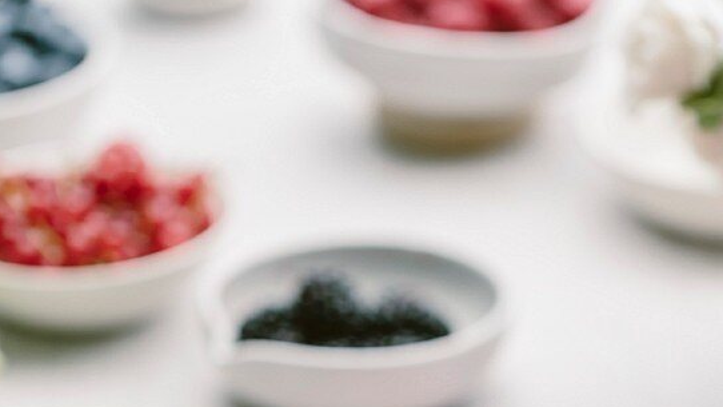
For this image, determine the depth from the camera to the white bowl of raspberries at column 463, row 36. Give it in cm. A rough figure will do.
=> 127cm
